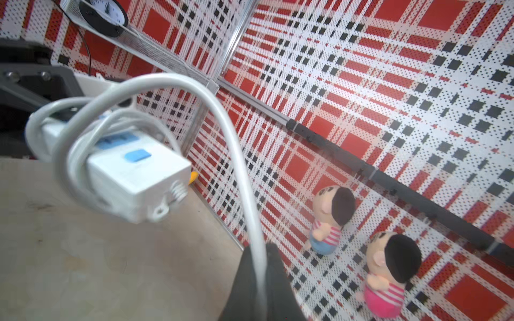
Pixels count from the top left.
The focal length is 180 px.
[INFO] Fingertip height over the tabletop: 35.8cm
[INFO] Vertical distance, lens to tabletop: 41.9cm
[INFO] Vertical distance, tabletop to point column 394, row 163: 50.0cm
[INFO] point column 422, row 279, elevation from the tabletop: 30.6cm
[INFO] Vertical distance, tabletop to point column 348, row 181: 39.7cm
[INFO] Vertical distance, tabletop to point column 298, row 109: 50.4cm
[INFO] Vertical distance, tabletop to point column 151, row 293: 0.0cm
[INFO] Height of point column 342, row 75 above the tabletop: 65.0cm
